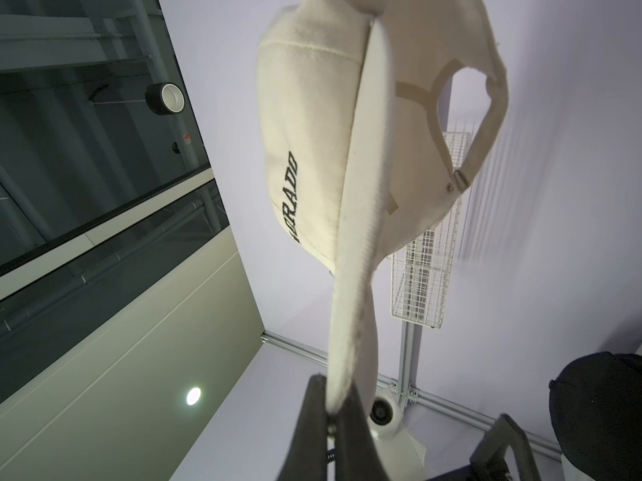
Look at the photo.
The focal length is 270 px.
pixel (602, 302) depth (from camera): 0.470 m
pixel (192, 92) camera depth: 0.633 m
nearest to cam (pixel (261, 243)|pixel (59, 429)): Pixel (261, 243)
